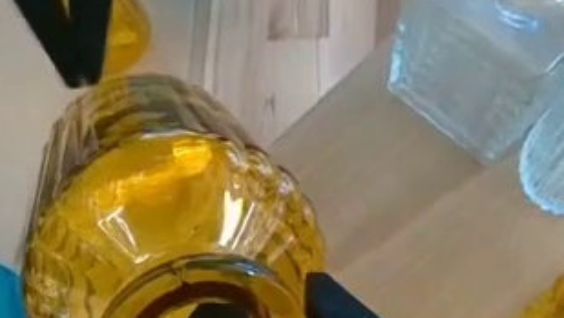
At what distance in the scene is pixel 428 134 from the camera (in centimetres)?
24.5

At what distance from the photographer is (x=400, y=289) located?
225mm

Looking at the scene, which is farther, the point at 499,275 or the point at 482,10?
the point at 499,275

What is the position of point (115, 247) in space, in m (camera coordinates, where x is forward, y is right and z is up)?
(0.100, -0.029, -0.015)

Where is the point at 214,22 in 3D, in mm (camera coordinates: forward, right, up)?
(448, -52, 101)

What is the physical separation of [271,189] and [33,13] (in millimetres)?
64

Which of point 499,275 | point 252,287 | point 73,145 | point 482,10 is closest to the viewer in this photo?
point 252,287

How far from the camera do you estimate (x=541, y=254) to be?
0.225 metres

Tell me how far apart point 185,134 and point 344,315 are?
1.76 inches

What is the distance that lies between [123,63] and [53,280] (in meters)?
0.354

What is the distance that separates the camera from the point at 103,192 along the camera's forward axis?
103 mm

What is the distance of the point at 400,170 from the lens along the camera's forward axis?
0.241 meters

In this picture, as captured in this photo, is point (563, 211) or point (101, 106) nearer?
point (101, 106)

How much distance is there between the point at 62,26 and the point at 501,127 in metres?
0.149

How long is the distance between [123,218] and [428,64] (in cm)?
14.4

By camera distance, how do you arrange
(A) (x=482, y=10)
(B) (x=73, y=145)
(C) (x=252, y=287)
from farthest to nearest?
(A) (x=482, y=10) > (B) (x=73, y=145) > (C) (x=252, y=287)

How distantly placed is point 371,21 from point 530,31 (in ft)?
0.860

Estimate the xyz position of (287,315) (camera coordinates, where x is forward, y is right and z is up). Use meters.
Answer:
(0.094, 0.001, -0.025)

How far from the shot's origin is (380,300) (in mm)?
224

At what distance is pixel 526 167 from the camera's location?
0.229 meters

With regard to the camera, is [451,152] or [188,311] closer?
[188,311]

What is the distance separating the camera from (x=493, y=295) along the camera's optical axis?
8.73 inches

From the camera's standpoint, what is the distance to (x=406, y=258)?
9.01 inches
